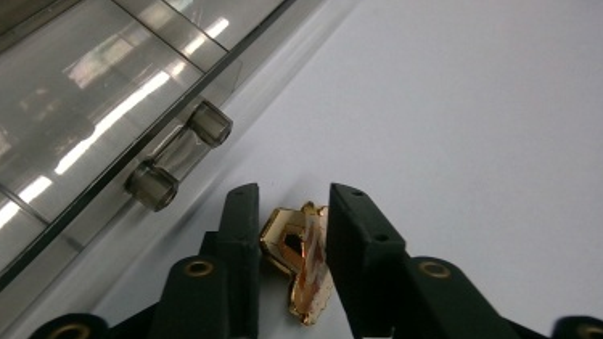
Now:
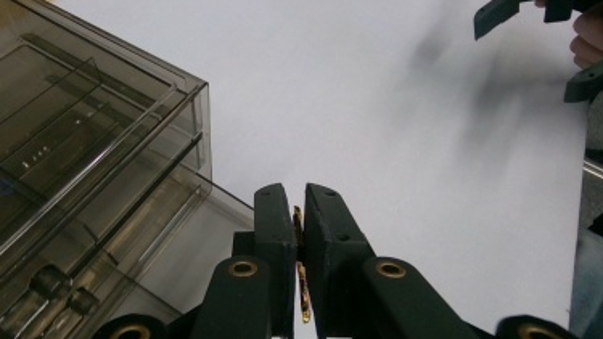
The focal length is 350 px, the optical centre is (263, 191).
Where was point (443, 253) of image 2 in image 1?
[532, 59]
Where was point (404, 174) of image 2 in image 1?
out of view
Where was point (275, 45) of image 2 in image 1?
out of view
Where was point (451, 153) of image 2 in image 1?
out of view
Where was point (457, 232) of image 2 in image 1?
[549, 41]
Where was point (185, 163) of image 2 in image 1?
out of view
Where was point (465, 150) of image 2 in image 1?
out of view
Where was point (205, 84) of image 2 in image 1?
out of view
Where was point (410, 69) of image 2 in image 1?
out of view
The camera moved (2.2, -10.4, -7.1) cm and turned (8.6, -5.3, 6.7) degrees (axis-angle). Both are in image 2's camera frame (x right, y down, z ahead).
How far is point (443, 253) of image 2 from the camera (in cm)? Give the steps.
In image 1: (532, 59)
Lens distortion: small
With the camera's turn undone = (532, 59) rotated by (-8.6, 5.3, -6.7) degrees = (556, 76)
Parallax in y = 76 - 253 = -177 px
Pixels from centre = 76 - 191 = -115 px
Depth = (focal length × move down - pixels from centre × move ahead) / parallax = (350 × (-10.4) - (-115) × (-7.1)) / (-177) = (-3640 - 816.5) / (-177) = -4456.5 / (-177) = 25.2 cm
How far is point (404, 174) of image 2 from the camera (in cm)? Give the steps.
In image 1: out of view, so can't triangulate
Depth by eye ≈ 28.0 cm
